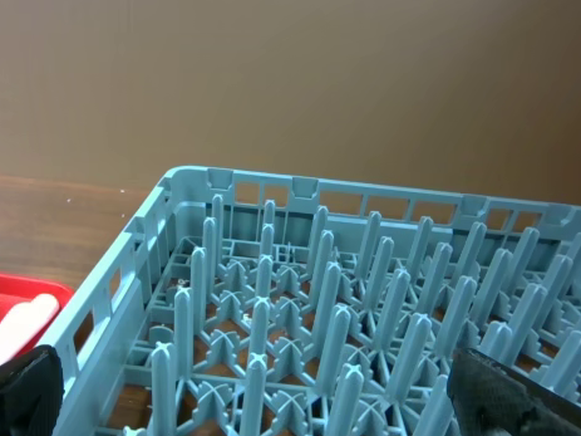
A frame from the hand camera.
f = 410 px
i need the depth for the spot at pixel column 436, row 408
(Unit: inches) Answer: ~10.2 inches.
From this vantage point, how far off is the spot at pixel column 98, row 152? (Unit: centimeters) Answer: ~59.5 centimeters.
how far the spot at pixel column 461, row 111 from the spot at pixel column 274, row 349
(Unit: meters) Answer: ~0.431 meters.
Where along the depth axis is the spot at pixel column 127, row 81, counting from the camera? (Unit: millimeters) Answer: ~550 millimeters.
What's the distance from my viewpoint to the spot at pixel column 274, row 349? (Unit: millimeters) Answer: ~328 millimeters.
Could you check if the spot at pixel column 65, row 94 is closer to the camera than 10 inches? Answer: Nope.
